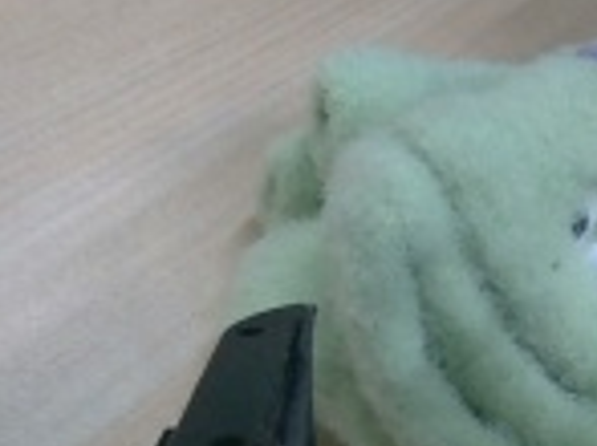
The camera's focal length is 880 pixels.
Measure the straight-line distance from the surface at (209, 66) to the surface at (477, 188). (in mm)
82 mm
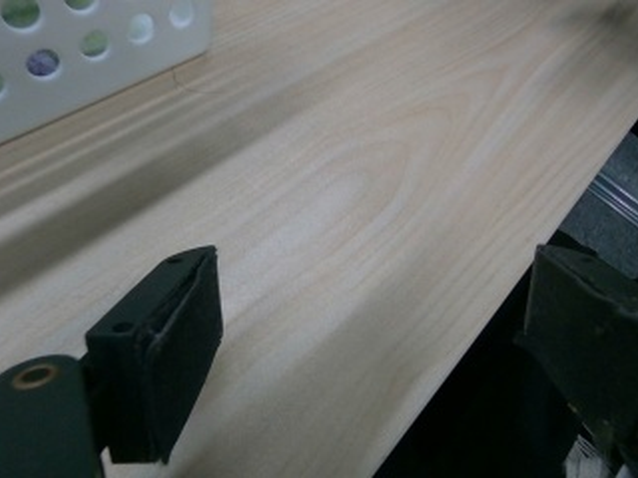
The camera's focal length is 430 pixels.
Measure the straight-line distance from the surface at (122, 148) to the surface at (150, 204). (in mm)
23 mm
